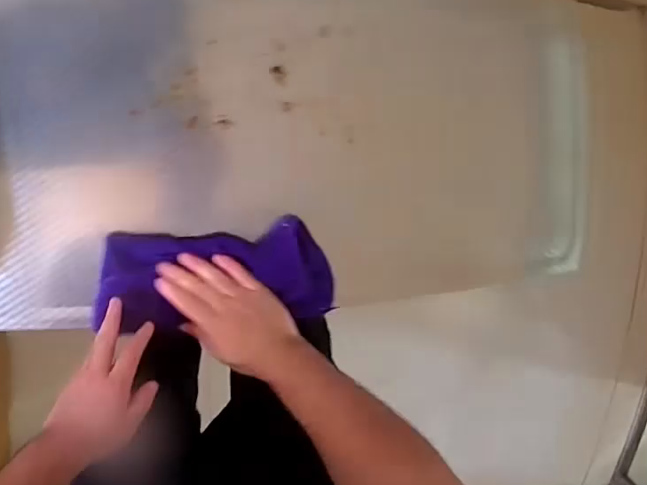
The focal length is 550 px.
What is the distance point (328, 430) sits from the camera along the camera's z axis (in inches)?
19.28

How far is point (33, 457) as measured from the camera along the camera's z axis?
1.420ft

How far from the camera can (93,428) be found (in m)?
0.469

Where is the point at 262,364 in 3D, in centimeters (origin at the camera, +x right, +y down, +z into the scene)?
(-5.9, 12.6, 56.1)

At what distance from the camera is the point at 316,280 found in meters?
0.645

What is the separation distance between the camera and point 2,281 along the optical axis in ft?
3.385

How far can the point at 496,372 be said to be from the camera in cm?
260.9

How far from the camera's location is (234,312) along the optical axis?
57.5 centimetres

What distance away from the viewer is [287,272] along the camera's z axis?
0.630 meters

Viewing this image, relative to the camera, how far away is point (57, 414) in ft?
1.539
